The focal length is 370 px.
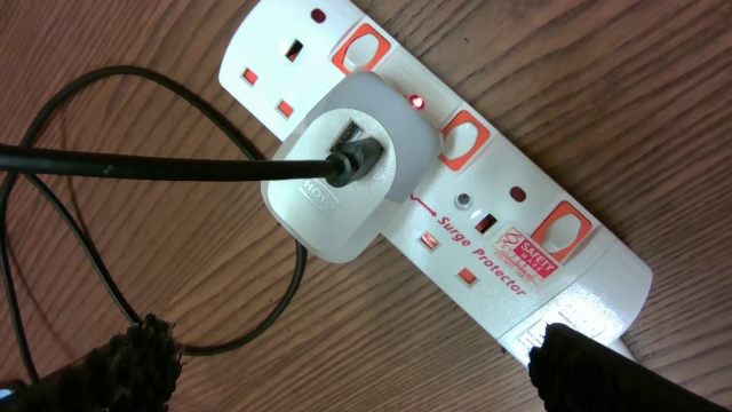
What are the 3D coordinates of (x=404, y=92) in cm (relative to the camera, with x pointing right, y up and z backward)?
(1.7, 4.6, -15.2)

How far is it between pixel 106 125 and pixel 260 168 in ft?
0.66

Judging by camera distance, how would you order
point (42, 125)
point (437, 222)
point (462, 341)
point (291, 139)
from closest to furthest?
point (291, 139)
point (437, 222)
point (462, 341)
point (42, 125)

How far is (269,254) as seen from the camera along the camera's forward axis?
0.22 metres

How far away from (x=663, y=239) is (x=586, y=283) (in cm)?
4.7

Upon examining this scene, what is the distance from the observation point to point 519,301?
15.5cm

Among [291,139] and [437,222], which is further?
[437,222]

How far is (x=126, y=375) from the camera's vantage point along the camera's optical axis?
7.5 centimetres

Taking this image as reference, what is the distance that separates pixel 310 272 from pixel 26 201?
0.22 meters

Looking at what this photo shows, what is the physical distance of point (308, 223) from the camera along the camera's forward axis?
140 mm

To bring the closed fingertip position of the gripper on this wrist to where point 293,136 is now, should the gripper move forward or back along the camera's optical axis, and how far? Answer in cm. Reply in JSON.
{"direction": "forward", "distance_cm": 3.9}

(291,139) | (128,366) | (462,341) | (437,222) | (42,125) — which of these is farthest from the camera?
(42,125)

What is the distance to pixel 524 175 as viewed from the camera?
14.9 centimetres

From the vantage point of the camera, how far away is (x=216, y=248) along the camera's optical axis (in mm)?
234

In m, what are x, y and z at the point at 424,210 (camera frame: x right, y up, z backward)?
(0.027, -0.003, -0.159)

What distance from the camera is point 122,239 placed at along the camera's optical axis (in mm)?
252

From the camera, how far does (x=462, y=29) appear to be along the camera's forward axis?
6.43 inches

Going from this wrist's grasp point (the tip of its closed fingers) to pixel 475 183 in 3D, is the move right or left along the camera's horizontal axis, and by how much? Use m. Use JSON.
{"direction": "right", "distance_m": 0.046}

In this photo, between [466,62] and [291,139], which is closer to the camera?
[291,139]

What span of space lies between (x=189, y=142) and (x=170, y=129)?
0.01m

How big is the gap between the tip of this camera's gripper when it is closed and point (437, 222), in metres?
0.08

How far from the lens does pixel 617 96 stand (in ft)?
0.50

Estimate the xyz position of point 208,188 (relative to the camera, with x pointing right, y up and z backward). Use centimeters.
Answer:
(-9.4, 1.0, -22.5)

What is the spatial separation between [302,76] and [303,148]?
0.05 metres

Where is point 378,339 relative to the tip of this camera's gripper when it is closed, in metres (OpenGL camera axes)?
(0.009, -0.045, -0.123)

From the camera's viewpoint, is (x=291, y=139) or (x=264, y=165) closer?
(x=264, y=165)

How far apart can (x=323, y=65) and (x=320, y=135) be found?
1.87 inches
